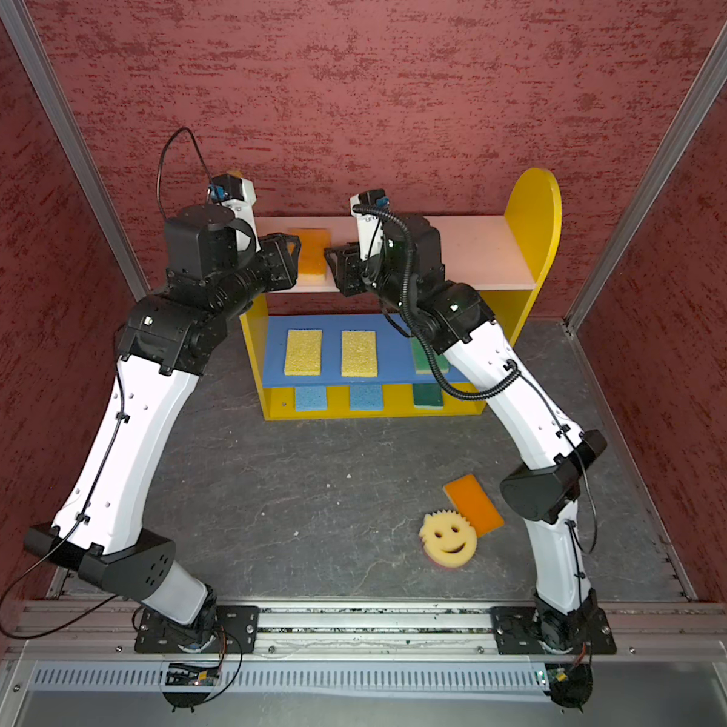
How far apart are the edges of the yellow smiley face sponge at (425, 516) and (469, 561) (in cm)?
10.8
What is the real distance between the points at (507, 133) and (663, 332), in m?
0.531
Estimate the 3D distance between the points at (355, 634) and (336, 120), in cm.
94.5
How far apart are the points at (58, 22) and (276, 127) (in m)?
0.389
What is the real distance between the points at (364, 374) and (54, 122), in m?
0.776
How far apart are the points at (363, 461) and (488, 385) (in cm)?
47.8
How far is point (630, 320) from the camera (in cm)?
104.1
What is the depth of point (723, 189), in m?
0.790
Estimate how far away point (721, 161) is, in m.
0.795
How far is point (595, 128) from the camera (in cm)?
87.3
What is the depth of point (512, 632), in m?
0.746
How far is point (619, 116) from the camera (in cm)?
85.9
